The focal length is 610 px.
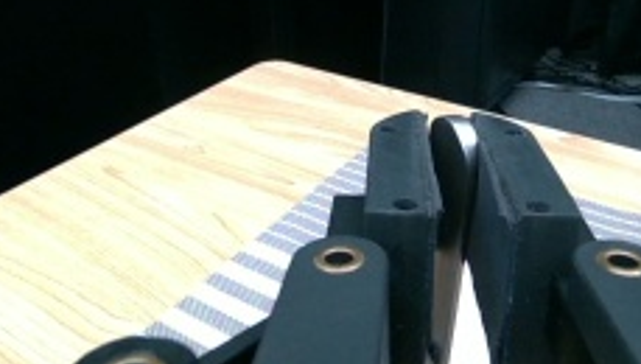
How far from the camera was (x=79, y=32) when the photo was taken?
129.2cm

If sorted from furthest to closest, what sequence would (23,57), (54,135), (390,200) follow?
1. (54,135)
2. (23,57)
3. (390,200)

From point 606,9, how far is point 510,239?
82.96 inches

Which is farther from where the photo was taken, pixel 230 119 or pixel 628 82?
pixel 628 82

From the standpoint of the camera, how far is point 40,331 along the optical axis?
36.4cm

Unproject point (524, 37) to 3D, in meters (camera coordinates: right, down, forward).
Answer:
(0.623, -0.438, 1.763)

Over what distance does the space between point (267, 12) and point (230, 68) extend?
0.721 ft

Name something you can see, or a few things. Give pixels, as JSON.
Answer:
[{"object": "metal utensil", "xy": [443, 303]}]

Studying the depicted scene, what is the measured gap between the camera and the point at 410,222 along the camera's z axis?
0.08m

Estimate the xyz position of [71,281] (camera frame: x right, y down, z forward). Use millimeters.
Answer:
(-149, 59, 395)

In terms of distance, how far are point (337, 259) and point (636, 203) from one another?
402 mm

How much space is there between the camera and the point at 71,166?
1.658 feet

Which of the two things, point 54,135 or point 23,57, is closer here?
point 23,57

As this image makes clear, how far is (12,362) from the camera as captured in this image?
0.35 metres

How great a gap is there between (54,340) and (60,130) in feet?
3.53

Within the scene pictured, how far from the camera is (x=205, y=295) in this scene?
14.68 inches

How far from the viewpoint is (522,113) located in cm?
177.7

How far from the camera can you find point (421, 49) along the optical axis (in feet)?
5.11
